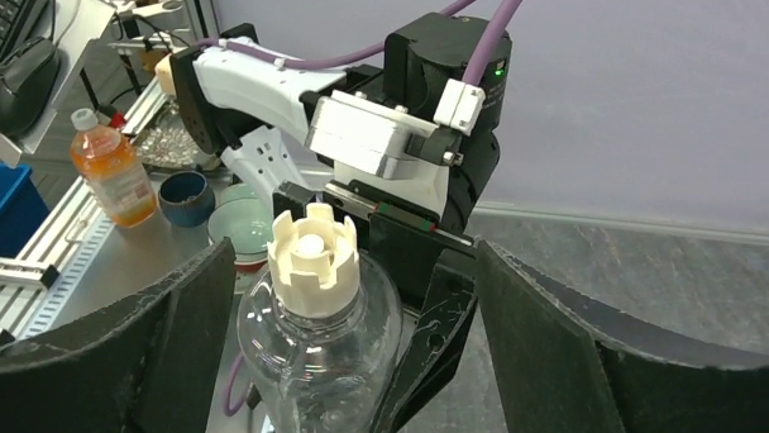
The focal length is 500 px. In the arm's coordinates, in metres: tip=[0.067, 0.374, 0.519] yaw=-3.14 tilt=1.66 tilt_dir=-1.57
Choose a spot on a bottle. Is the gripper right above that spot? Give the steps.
Bottle: pixel (320, 317)
Spot straight below the gripper: (357, 317)
Error right in the image ≈ -0.012 m
Error up in the image ≈ -0.002 m
Image right, in the arm's axes = (cos(yaw), sin(yaw)) = (cos(-3.14), sin(-3.14)) = (-1.000, -0.002)
Image up, in the arm's axes = (-sin(yaw), cos(yaw)) = (0.002, -1.000)
Move = error right × image right + error up × image up = -0.012 × (-1.000, -0.002) + (-0.002) × (0.002, -1.000) = (0.012, 0.002) m
Goal = tip + move = (0.067, 0.374) + (0.012, 0.002) = (0.079, 0.376) m
Distance to move = √(0.012² + 0.002²) = 0.012 m
Lined up (within 0.02 m)? 0.012 < 0.02, so yes
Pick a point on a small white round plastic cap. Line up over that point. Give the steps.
Small white round plastic cap: pixel (315, 248)
Spot straight below the gripper: (357, 317)
Error right in the image ≈ -0.013 m
Error up in the image ≈ 0.011 m
Image right, in the arm's axes = (cos(yaw), sin(yaw)) = (cos(-3.14), sin(-3.14)) = (-1.000, -0.002)
Image up, in the arm's axes = (-sin(yaw), cos(yaw)) = (0.002, -1.000)
Move = error right × image right + error up × image up = -0.013 × (-1.000, -0.002) + 0.011 × (0.002, -1.000) = (0.013, -0.011) m
Goal = tip + move = (0.067, 0.374) + (0.013, -0.011) = (0.080, 0.363) m
Distance to move = √(0.013² + (-0.011)²) = 0.017 m
Lined up before the move (within 0.02 m)? 0.017 < 0.02, so yes
